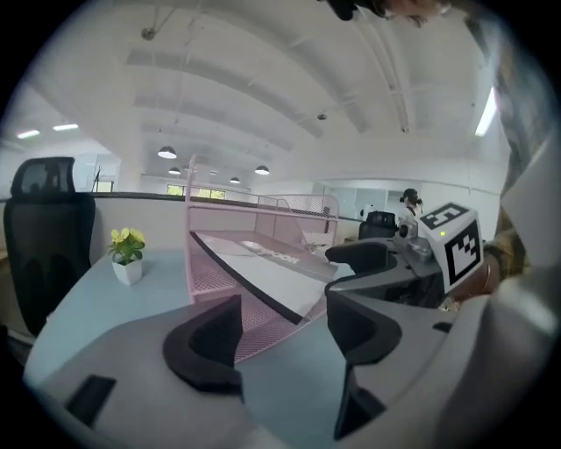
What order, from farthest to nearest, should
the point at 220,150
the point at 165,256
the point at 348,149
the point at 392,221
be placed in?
the point at 220,150 → the point at 348,149 → the point at 392,221 → the point at 165,256

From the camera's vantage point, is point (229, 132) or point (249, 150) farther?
point (249, 150)

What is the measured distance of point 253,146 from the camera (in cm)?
423.8

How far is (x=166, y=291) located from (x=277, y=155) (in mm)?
5276

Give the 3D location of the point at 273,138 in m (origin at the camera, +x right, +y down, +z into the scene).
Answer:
(-0.294, -2.854, 3.825)

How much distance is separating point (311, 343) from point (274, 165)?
5559 mm

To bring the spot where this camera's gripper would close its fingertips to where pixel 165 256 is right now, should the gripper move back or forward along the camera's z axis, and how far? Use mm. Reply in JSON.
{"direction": "forward", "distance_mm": 343}

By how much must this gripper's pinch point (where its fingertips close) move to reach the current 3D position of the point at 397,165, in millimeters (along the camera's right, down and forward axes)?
(2808, -1548, 2369)

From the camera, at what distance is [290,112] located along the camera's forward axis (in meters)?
2.813

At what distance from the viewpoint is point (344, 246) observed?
0.675ft

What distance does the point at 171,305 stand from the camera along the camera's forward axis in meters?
0.235

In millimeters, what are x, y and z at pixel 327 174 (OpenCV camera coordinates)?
(1394, -1631, 3881)

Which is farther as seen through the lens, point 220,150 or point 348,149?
point 220,150

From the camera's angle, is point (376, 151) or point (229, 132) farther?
point (229, 132)

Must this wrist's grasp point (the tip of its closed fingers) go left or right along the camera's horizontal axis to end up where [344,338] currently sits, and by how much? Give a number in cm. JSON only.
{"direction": "right", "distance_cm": 2.8}

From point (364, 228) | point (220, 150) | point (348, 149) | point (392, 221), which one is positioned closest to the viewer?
point (392, 221)

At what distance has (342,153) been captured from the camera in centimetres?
341.4

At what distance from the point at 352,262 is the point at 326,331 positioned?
0.189 m

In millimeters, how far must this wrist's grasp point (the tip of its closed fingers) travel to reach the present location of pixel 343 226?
1708

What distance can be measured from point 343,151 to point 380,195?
6.701ft

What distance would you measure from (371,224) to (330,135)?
3.541 meters

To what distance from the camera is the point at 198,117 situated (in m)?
2.711

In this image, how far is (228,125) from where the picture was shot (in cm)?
323.0

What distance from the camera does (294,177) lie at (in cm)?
463.9

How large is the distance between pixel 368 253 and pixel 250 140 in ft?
16.144

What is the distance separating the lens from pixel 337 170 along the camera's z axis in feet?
11.963

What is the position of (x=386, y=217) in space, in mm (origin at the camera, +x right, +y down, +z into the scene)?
(1096, -95, 1197)
